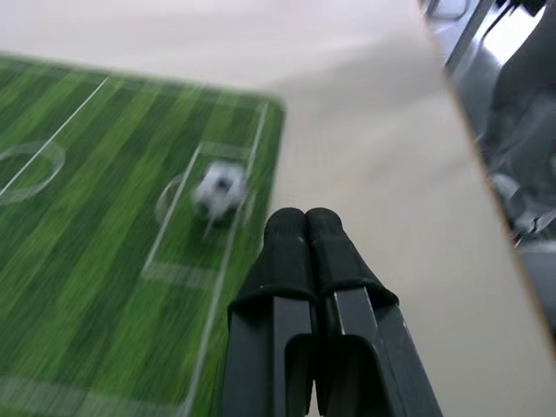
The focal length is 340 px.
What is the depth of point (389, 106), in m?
0.237
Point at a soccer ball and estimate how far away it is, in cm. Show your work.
Pixel: (219, 195)
Edge pixels: (200, 179), (242, 203)
Apparent size = √((242 − 200)² + (203 − 179)²) = 48 px
Real size ≈ 2.3 cm
Depth = focal length × real size / apparent size = 340 × 2.3 / 48 = 16.3 cm
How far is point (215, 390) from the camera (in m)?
0.109
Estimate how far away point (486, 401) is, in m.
0.114
